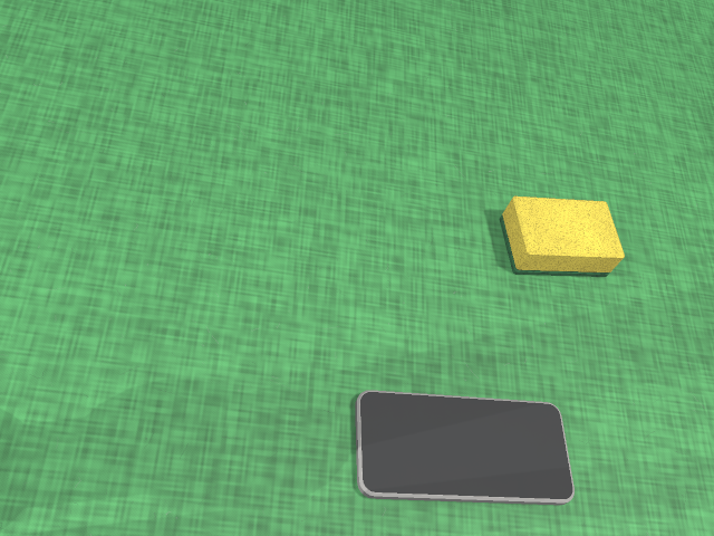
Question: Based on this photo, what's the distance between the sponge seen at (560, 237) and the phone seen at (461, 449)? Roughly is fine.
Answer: roughly 19 cm

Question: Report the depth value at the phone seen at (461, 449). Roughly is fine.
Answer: roughly 54 cm

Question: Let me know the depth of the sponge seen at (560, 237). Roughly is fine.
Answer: roughly 63 cm

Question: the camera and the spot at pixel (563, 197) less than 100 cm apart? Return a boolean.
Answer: true

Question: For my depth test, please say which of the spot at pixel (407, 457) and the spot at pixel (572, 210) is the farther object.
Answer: the spot at pixel (572, 210)

